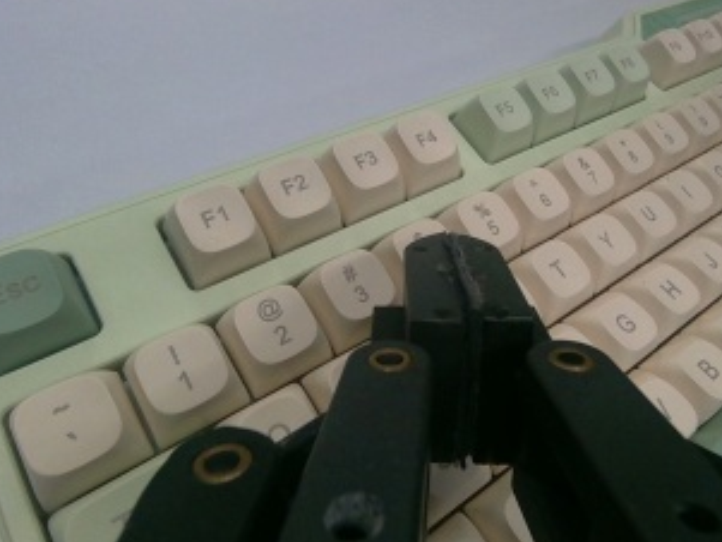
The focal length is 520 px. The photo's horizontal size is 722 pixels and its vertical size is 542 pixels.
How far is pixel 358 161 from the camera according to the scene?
12.4 centimetres

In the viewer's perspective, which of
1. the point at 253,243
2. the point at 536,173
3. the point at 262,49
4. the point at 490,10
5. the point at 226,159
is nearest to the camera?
the point at 253,243

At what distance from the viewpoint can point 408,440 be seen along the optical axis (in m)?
0.06

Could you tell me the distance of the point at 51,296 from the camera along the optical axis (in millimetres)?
97

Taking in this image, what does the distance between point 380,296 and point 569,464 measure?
0.06 m

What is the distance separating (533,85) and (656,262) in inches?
2.42

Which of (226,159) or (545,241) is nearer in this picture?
(545,241)

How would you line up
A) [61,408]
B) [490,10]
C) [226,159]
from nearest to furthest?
[61,408], [226,159], [490,10]

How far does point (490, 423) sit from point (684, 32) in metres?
0.18

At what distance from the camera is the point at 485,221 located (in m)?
0.12

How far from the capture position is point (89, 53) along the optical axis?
0.19 meters

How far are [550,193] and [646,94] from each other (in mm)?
76

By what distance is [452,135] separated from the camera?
0.445 feet

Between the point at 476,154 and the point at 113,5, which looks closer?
the point at 476,154

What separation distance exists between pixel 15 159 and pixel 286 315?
11.3 centimetres

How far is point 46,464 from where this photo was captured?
8.5 centimetres

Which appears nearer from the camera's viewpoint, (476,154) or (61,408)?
(61,408)

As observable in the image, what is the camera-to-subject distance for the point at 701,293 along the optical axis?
0.13m

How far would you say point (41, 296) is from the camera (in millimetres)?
96

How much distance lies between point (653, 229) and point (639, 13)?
0.382 feet

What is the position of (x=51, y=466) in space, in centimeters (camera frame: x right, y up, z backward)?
(-4.9, -3.1, -8.5)

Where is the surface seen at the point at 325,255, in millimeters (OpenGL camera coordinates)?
(-8, 4, -119)

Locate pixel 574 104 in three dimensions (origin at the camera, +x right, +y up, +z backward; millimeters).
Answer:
(64, 50, -151)
